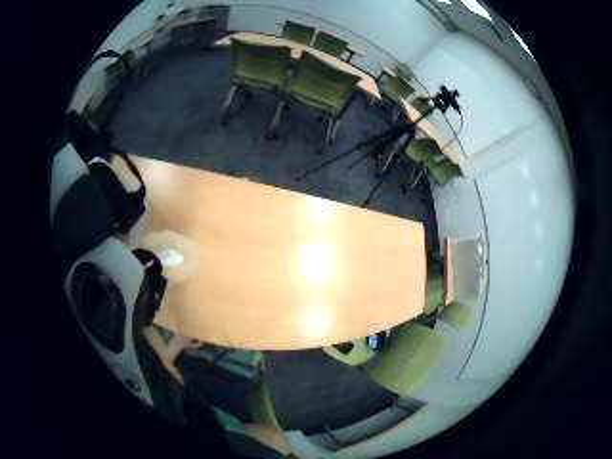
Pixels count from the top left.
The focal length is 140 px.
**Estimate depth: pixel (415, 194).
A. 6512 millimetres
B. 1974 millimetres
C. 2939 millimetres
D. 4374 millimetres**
B

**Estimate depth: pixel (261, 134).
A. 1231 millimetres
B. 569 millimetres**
A

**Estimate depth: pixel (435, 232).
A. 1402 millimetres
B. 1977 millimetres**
B

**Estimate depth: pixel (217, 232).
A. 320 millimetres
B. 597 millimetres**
A

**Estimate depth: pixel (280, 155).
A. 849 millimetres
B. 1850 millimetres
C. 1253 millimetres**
C

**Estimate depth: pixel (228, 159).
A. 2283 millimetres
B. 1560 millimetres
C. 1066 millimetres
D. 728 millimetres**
C

